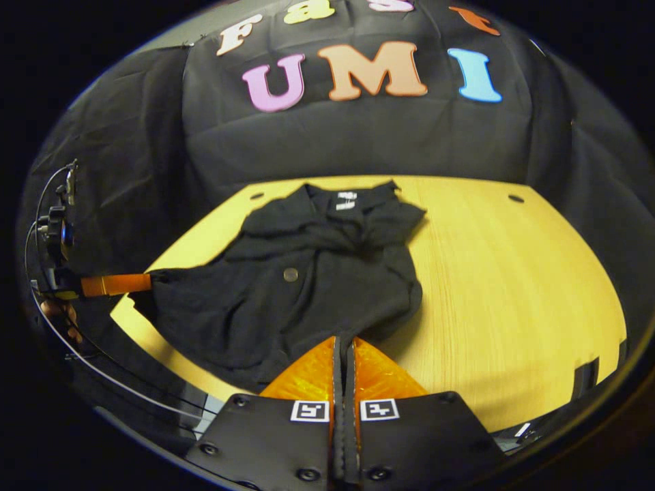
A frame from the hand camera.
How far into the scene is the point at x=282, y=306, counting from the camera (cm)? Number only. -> 28.4
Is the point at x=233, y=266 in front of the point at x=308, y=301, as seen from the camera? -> no
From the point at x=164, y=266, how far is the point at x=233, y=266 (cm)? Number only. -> 23.6
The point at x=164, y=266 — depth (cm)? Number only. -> 44.4
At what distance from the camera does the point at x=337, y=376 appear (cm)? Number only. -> 9.2
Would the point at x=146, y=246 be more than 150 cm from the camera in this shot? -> no
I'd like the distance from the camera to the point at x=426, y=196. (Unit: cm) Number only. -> 55.4
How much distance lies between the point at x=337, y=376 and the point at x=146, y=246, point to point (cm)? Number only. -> 108.9
